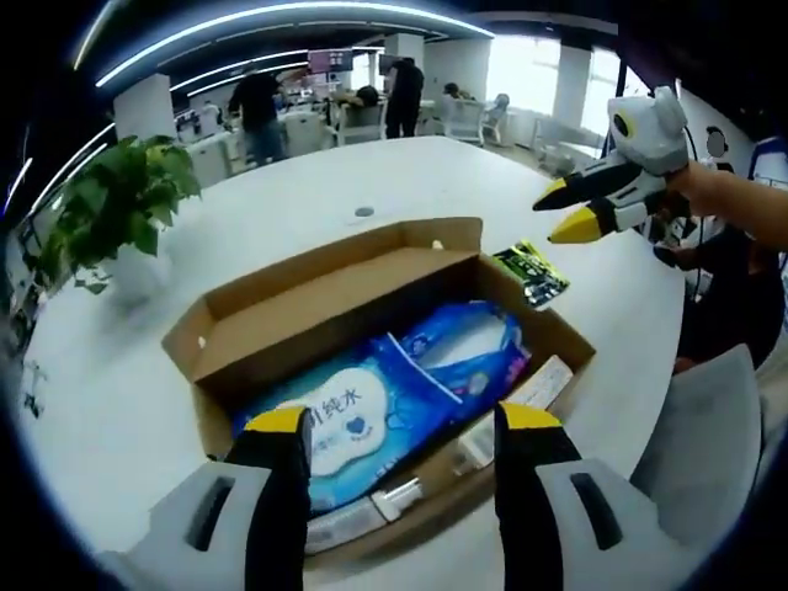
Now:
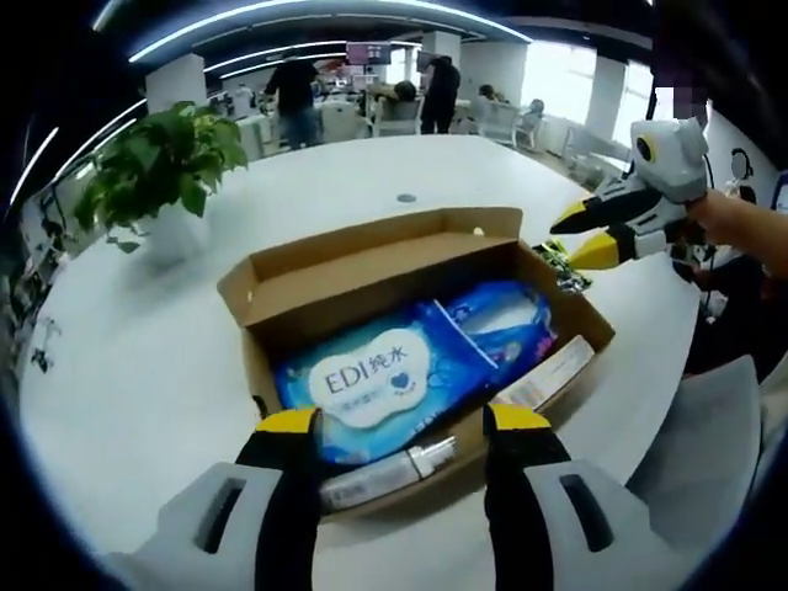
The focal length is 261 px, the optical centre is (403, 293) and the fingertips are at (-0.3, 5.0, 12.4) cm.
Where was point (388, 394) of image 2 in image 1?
[344, 440]
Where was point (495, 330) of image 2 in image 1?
[456, 362]
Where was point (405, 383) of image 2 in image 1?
[361, 428]
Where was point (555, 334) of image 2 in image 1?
[529, 353]
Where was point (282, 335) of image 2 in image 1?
[234, 383]
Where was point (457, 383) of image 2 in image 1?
[418, 423]
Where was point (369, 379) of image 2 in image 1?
[324, 425]
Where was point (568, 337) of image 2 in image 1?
[542, 359]
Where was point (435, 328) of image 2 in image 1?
[390, 364]
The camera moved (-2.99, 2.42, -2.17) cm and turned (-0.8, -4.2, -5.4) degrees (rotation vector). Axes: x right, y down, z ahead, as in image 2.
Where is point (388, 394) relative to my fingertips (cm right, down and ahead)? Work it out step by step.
In image 1: (344, 440)
Lens distortion: too large to triangulate
Estimated depth ~ 20.1 cm
Right of the camera ~ -1.3 cm
Down from the camera ~ 8.2 cm
From the fingertips = (right, down, depth) - fingertips = (-1.3, 8.2, 20.1) - (-0.3, 5.0, 12.4) = (-1.0, 3.2, 7.7) cm
Between the fingers? no
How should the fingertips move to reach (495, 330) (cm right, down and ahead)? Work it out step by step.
In image 1: (456, 362)
Lens distortion: small
Without the rotation = (456, 362) rotated by (0.8, 4.2, 5.4) degrees = (469, 365)
Parallax in y = 365 - 330 = 35 px
Pixels from centre = 365 - 293 = 72 px
Depth = (focal length * move down - pixels from centre * move ahead) / parallax = (261 * 2.42 - 72 * (-2.17)) / 35 = (631.62 - (-156.24)) / 35 = 787.86 / 35 = 22.5 cm
Right of the camera ~ 8.4 cm
Down from the camera ~ 3.4 cm
From the fingertips = (right, down, depth) - fingertips = (8.4, 3.4, 22.5) - (-0.3, 5.0, 12.4) = (8.7, -1.6, 10.1) cm
Between the fingers? no
